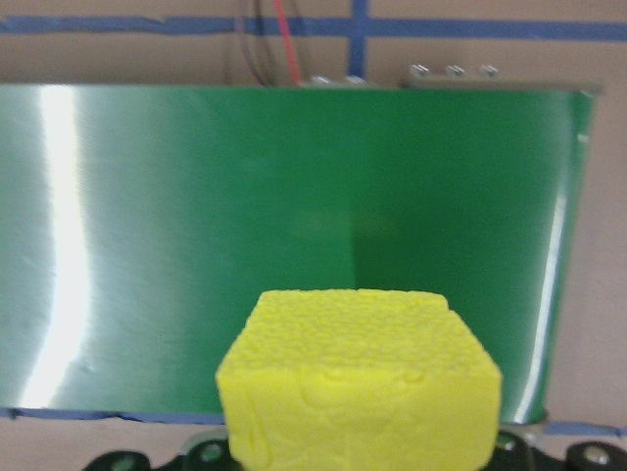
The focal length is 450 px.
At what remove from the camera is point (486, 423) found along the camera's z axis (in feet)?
0.33

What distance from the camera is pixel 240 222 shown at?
197 millimetres

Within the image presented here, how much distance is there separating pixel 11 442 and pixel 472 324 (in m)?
0.31

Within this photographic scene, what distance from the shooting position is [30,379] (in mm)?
213

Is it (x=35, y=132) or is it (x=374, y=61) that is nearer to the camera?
(x=35, y=132)

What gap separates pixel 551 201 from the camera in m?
0.19

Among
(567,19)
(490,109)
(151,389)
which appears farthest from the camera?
(567,19)

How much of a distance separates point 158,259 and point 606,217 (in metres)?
0.24

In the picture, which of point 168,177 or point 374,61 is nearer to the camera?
point 168,177

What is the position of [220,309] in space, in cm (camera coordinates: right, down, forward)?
(-4.4, 3.4, 20.5)

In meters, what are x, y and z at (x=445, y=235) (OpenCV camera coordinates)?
(0.055, 0.000, 0.195)

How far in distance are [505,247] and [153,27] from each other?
0.21m

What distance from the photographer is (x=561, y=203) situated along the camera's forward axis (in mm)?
192

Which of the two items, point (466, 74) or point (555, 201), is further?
point (466, 74)

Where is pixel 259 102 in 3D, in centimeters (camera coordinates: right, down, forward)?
(-2.4, -5.4, 18.5)

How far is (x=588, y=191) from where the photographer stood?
257 mm

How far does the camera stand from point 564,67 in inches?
9.62

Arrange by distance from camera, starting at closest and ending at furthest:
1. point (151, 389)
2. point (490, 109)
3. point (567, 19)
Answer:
point (490, 109), point (151, 389), point (567, 19)

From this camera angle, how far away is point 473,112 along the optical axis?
0.597 ft

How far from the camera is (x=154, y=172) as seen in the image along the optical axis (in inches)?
7.62

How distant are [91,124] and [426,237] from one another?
150 mm

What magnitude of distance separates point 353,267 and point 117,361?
0.12 metres

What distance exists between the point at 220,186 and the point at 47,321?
0.10 metres
